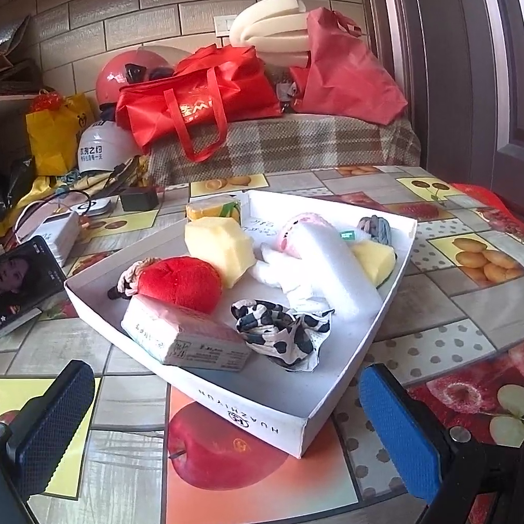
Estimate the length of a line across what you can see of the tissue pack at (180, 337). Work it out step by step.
Physical span ≈ 8.6 cm
Endpoints: (122, 320), (247, 358)
Span in the image = √((247 − 122)² + (358 − 320)²) = 131 px
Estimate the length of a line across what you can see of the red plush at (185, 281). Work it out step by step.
Physical span ≈ 6.9 cm
Endpoints: (142, 269), (222, 292)
Span in the image = √((222 − 142)² + (292 − 269)²) = 83 px
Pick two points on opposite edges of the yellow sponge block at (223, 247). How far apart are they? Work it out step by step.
Physical span ≈ 6.6 cm
Endpoints: (194, 219), (246, 270)
Span in the image = √((246 − 194)² + (270 − 219)²) = 73 px
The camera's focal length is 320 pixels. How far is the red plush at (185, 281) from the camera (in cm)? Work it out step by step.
Depth = focal length × physical span ÷ span in the image = 320 × 6.9 ÷ 83 = 26.6 cm
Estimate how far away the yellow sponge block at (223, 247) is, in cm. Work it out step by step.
Depth = focal length × physical span ÷ span in the image = 320 × 6.6 ÷ 73 = 28.9 cm
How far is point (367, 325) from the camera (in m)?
0.239
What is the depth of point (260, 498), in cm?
13.9
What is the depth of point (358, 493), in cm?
13.2
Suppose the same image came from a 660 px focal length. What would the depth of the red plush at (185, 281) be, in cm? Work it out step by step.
Depth = focal length × physical span ÷ span in the image = 660 × 6.9 ÷ 83 = 54.9 cm
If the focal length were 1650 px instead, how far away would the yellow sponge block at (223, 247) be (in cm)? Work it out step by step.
Depth = focal length × physical span ÷ span in the image = 1650 × 6.6 ÷ 73 = 149.2 cm
